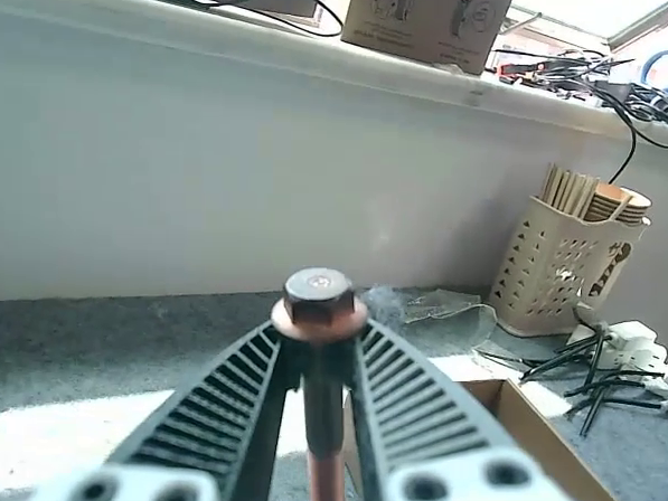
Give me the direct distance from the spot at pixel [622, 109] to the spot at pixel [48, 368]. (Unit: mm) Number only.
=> 672
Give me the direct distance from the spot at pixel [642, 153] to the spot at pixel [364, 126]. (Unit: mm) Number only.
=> 443
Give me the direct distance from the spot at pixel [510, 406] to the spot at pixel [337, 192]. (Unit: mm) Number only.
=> 264
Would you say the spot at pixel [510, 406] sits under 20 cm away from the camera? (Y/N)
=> N
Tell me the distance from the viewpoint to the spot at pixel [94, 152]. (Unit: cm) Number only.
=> 41.3
